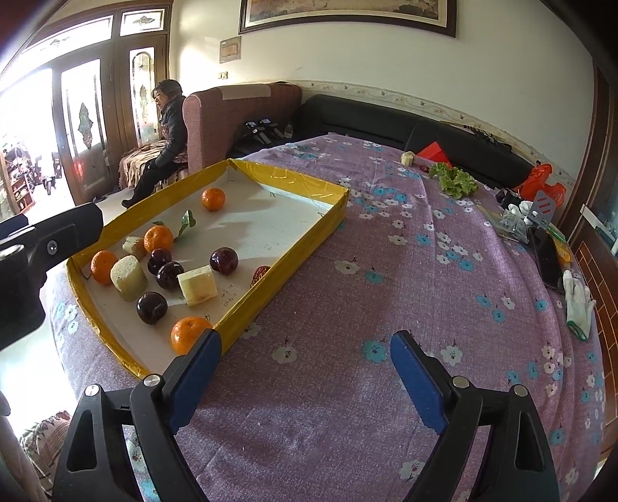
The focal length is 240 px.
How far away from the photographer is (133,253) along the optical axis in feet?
0.715

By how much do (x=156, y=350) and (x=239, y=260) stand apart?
0.415ft

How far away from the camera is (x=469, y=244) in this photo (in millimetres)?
310

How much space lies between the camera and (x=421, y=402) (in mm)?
71

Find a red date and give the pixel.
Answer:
(261, 273)

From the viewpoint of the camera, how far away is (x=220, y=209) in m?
0.319

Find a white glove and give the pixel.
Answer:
(578, 305)

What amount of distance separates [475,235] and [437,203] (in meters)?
0.105

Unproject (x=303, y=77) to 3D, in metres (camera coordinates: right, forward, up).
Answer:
(-0.017, 1.501, 1.571)

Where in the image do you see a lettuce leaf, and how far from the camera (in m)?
[456, 180], 0.458 m

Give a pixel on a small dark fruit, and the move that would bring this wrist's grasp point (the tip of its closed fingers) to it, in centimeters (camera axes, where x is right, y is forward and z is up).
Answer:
[425,168], offset (31.7, 40.3, 29.7)

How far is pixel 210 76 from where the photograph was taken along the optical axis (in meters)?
1.853

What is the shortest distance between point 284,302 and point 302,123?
5.461 ft

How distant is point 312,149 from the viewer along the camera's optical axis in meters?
0.551

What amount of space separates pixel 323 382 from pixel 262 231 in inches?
7.55

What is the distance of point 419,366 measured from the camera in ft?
0.258

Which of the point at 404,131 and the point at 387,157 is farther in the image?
the point at 404,131

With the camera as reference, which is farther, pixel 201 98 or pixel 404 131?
pixel 404 131

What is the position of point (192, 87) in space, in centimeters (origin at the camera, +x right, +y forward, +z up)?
(-138.3, 204.4, 220.4)

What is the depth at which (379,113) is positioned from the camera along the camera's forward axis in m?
1.264

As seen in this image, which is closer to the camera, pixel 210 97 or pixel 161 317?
pixel 161 317
